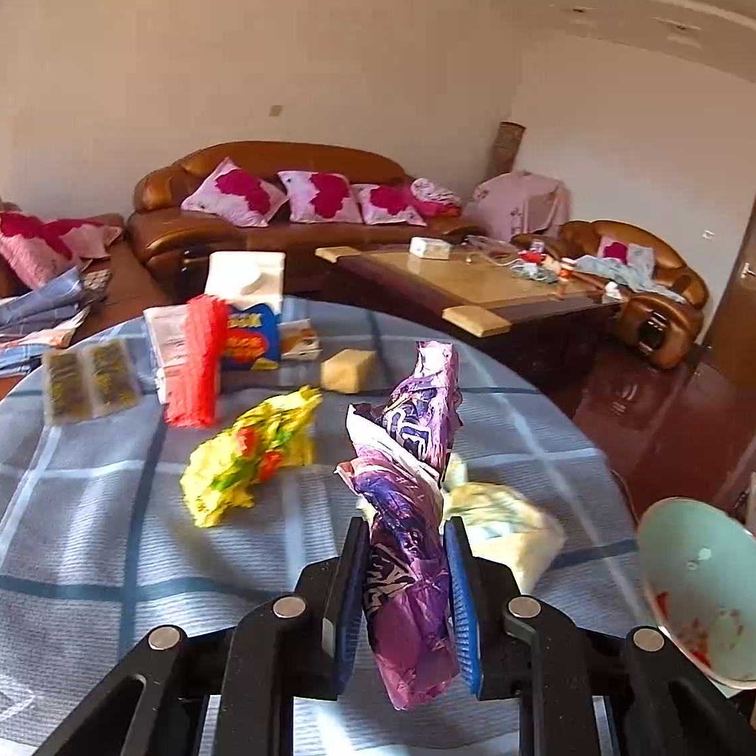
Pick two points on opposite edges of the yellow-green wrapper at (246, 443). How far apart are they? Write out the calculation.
Physical span ≈ 4.2 cm
Edges: (232, 424), (270, 475)
Apparent span = √((270 − 232)² + (475 − 424)²) = 64 px
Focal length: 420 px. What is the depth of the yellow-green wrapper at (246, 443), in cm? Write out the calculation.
Distance from the camera = focal length × physical span ÷ apparent span = 420 × 4.2 ÷ 64 = 27.6 cm
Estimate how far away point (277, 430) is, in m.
0.27
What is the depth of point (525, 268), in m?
1.66
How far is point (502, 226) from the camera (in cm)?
323.0
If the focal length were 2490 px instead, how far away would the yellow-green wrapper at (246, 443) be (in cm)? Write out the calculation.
Distance from the camera = focal length × physical span ÷ apparent span = 2490 × 4.2 ÷ 64 = 163.4 cm
